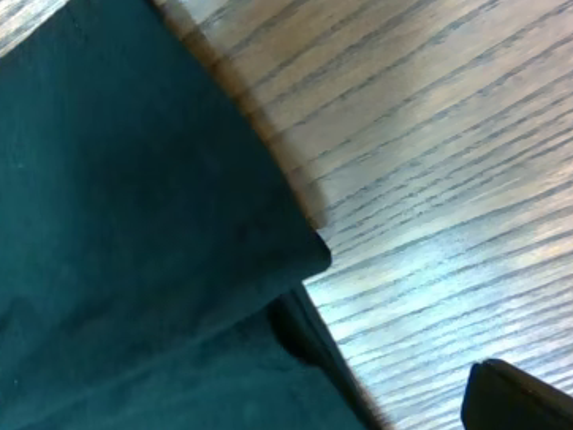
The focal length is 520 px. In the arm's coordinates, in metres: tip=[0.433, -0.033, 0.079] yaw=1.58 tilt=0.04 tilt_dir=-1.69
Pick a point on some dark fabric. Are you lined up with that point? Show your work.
Dark fabric: at (68, 239)
Where the gripper would land: (234, 201)
Offset right in the picture ≈ -0.057 m
Offset up in the picture ≈ -0.015 m
Picture right, in the arm's axes = (cos(yaw), sin(yaw)) = (cos(1.58), sin(1.58)) = (-0.009, 1.000)
Picture up, in the arm's axes = (-sin(yaw), cos(yaw)) = (-1.000, -0.009)
Move = offset right · picture right + offset up · picture up = -0.057 · (-0.009, 1.000) + (-0.015) · (-1.000, -0.009) = (0.016, -0.057) m
Goal = tip + move = (0.433, -0.033) + (0.016, -0.057) = (0.449, -0.090) m
Distance to move = √(0.016² + (-0.057)²) = 0.059 m
Lined up (within 0.02 m)? 0.059 ≥ 0.02, so no
